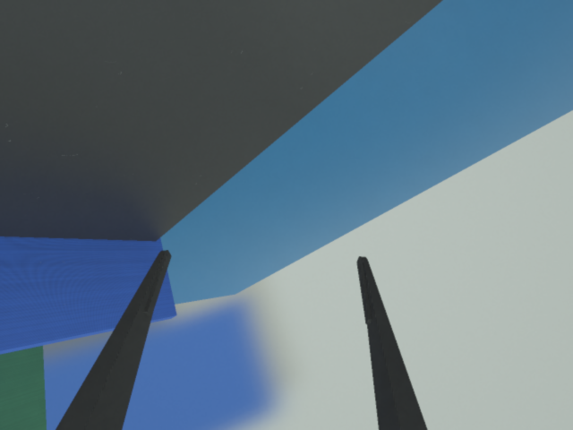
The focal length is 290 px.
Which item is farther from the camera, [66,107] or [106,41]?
[66,107]

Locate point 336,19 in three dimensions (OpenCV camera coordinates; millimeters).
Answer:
(51, -200, 296)

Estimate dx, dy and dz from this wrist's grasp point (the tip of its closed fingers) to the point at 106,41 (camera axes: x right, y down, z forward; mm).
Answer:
(-139, -161, 113)

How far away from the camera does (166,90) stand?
0.981 ft

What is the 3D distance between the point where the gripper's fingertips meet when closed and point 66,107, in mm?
279

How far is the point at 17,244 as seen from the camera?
423mm

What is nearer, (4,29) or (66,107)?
(4,29)

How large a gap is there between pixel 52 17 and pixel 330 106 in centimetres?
161.6

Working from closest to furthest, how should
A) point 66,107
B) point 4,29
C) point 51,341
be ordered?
point 4,29, point 66,107, point 51,341

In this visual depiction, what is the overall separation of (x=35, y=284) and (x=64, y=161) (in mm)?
208

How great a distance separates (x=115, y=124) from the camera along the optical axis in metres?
0.31

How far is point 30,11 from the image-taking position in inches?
8.08

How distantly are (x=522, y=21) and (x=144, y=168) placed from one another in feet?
7.23

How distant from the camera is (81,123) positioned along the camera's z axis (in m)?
0.30

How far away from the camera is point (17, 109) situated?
26.3 centimetres

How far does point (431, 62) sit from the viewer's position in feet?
5.46

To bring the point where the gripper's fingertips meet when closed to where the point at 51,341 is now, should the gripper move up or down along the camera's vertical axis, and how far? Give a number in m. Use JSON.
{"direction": "down", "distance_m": 0.158}

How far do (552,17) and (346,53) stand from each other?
2224mm

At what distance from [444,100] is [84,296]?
2.39 metres

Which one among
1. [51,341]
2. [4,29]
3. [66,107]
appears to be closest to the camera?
[4,29]

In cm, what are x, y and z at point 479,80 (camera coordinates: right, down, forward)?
(133.8, -93.4, 200.9)

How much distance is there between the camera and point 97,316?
1.488 feet

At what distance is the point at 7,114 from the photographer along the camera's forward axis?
0.864 ft

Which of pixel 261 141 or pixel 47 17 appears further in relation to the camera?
pixel 261 141

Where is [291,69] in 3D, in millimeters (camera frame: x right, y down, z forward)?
(6, -167, 332)

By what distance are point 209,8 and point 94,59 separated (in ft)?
0.35
